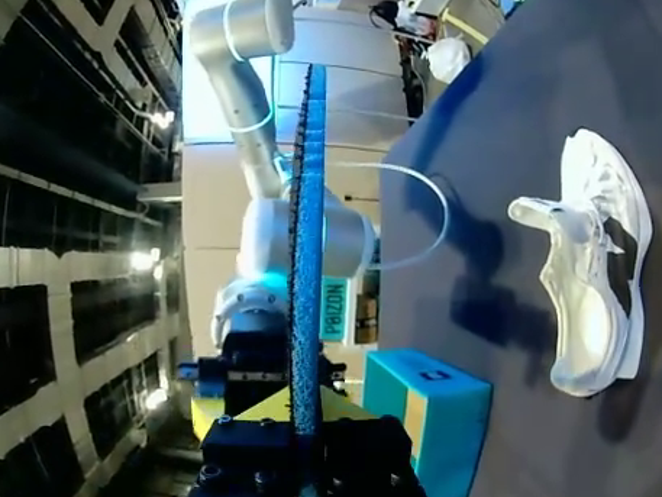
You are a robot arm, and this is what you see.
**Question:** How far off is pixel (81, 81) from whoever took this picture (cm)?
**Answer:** About 322.5 centimeters

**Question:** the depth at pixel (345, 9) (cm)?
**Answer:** About 237.3 centimeters

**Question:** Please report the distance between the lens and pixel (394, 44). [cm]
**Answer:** About 245.5 centimeters

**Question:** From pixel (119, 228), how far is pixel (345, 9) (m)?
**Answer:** About 5.340 meters

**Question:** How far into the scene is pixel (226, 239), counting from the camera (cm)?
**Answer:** About 225.7 centimeters

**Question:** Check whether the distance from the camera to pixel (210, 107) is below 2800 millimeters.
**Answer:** Yes

